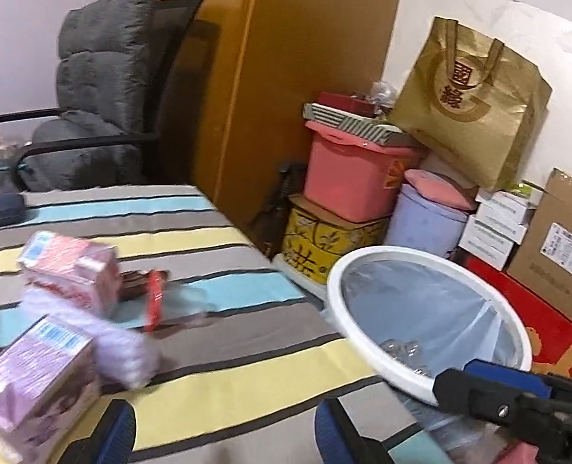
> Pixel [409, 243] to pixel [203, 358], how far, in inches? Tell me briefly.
roughly 27.9 inches
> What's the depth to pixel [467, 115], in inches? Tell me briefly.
It's about 26.2 inches away.
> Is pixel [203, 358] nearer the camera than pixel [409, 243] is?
Yep.
